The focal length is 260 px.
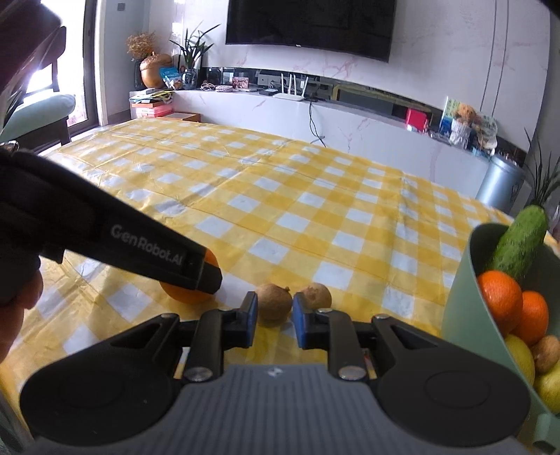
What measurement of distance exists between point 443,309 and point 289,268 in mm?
147

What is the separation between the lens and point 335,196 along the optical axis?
13.22 inches

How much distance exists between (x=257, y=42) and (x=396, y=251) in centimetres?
192.4

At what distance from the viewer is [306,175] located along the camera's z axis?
0.377 m

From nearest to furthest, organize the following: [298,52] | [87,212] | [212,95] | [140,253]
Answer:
[87,212] < [140,253] < [298,52] < [212,95]

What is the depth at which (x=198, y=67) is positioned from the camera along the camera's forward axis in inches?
73.79

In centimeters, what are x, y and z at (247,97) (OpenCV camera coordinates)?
(-19.7, -96.8, 164.3)

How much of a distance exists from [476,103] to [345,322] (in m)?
1.953

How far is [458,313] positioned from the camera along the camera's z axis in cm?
12.8

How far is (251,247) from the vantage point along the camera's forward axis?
24.0cm

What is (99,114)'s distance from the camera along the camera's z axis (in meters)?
2.026

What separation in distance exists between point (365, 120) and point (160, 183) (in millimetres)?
1456

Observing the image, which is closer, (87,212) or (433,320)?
(87,212)

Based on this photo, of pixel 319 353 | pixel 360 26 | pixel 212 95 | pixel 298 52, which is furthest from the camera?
pixel 212 95

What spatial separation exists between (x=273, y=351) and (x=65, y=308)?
0.170 m

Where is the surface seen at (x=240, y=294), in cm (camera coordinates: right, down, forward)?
(-2.7, 4.4, 19.6)

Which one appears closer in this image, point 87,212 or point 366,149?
point 87,212

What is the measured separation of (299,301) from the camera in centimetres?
11.6

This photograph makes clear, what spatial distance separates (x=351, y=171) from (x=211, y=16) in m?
2.138

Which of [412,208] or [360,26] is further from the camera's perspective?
[360,26]

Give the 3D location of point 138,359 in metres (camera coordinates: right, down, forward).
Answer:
(-0.037, 0.033, 0.057)

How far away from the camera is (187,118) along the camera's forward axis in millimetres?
1773

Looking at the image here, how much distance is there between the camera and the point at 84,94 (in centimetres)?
182.3
